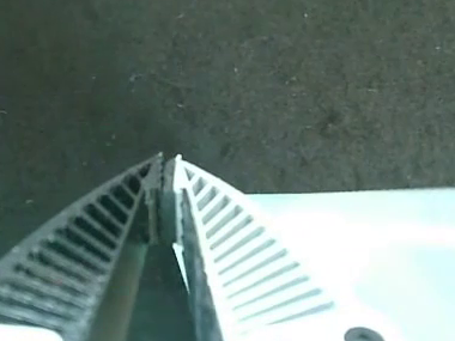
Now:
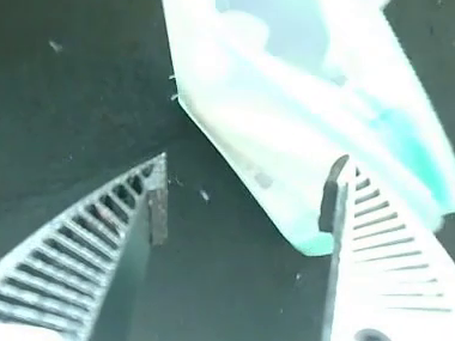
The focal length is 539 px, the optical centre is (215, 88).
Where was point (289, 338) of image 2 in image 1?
out of view
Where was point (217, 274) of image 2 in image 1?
out of view
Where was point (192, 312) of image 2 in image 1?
out of view
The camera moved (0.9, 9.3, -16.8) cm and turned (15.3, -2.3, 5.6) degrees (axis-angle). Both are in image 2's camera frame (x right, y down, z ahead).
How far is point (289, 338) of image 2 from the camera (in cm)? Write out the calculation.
Same point in image 1: out of view, so can't triangulate
Estimated depth ≈ 30.8 cm
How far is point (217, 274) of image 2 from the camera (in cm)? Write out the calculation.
Same point in image 1: out of view, so can't triangulate
Estimated depth ≈ 32.0 cm
